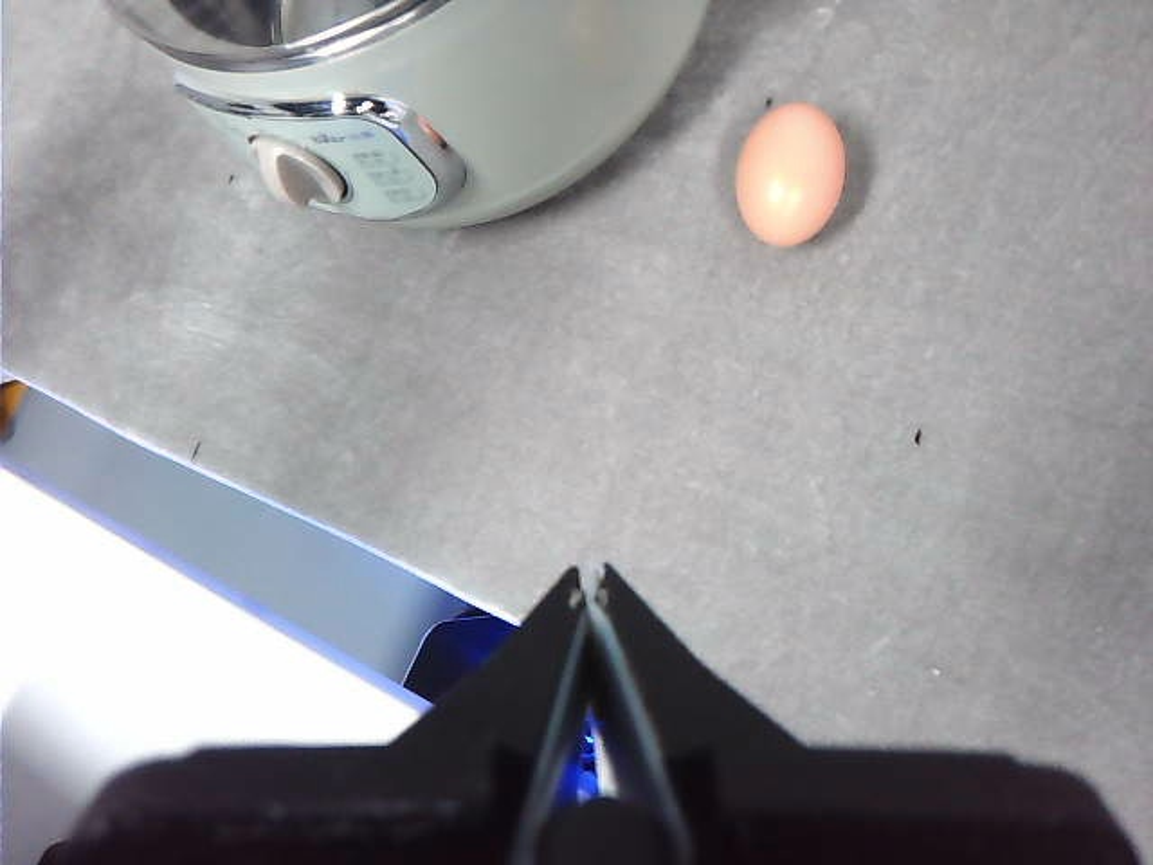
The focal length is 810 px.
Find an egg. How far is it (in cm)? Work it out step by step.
Location: (789, 166)
Edges: (767, 242), (812, 107)
Size in the image = √((812 − 767)² + (242 − 107)²) = 142 px
True size ≈ 5.5 cm
Distance = focal length × true size ÷ size in the image = 810 × 5.5 ÷ 142 = 31.4 cm
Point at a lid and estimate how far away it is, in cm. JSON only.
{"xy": [213, 35], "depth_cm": 32.0}
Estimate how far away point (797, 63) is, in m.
0.368
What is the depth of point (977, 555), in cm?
29.6
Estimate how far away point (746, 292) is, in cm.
34.9
